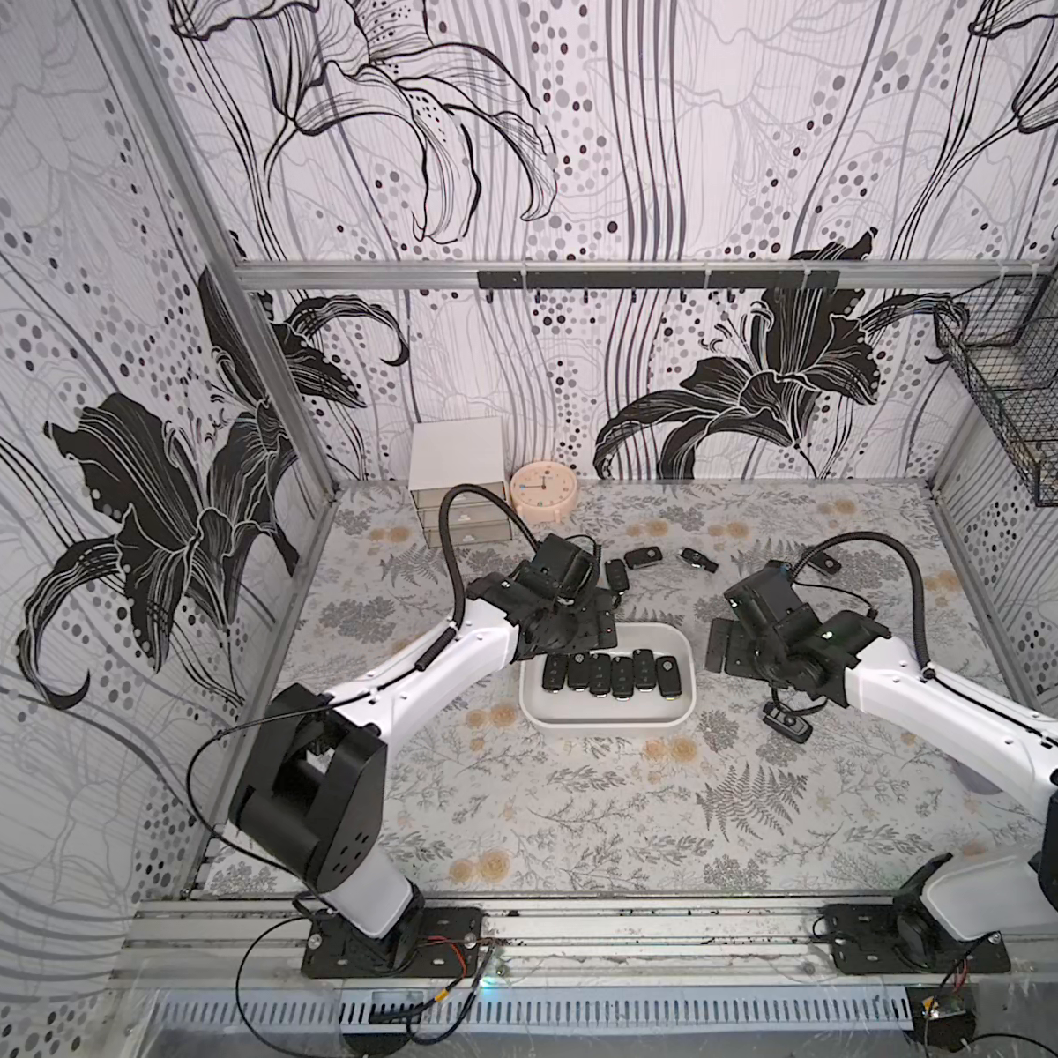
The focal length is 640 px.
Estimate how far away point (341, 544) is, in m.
1.15
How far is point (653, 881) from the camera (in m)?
0.80
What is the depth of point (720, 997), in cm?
71.9
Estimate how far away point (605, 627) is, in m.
0.81
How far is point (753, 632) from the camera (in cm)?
68.4
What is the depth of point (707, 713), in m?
0.94
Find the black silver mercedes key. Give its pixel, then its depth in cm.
(690, 554), 111.0 cm
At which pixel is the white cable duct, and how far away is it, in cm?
(173, 1012), 72.0 cm
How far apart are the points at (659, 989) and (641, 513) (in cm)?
72.6
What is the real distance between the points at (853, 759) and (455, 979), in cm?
57.4
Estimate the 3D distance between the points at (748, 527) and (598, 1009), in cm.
75.9
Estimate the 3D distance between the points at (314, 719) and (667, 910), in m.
0.53
